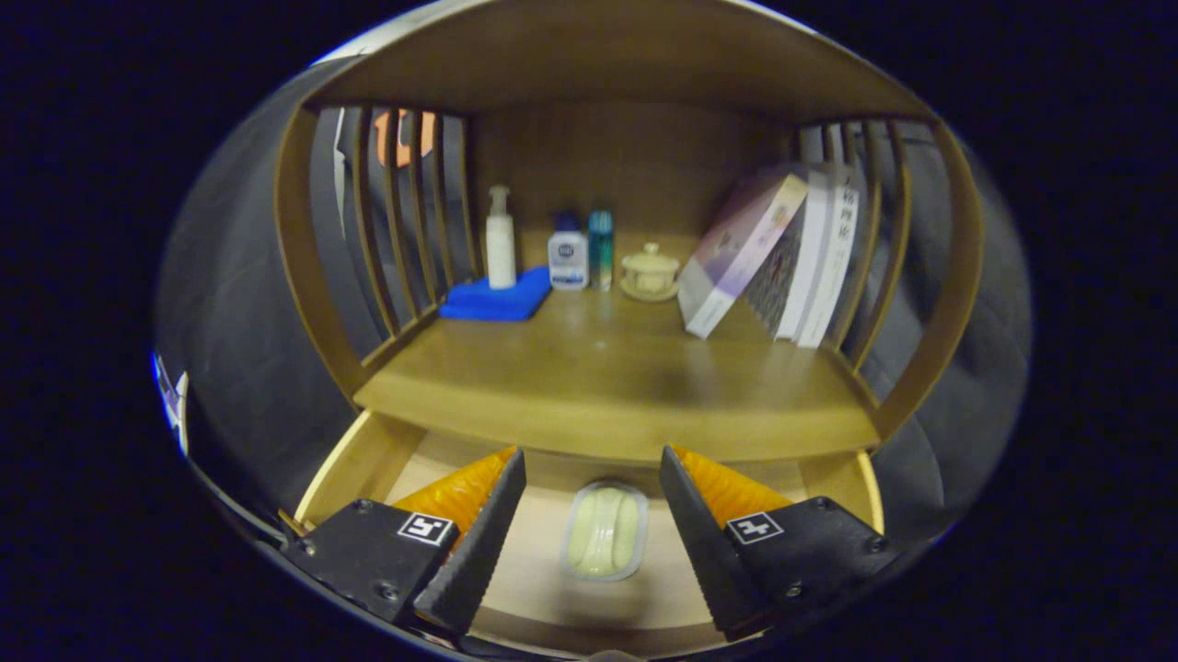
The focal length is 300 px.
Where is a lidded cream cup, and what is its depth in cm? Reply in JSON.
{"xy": [650, 270], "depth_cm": 38.6}
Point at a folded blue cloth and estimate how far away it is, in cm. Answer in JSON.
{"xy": [498, 300], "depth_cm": 37.6}
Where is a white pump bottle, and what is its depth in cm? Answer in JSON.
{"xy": [500, 239], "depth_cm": 41.6}
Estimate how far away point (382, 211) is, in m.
0.741
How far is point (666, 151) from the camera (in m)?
0.346
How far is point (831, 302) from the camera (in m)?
0.269
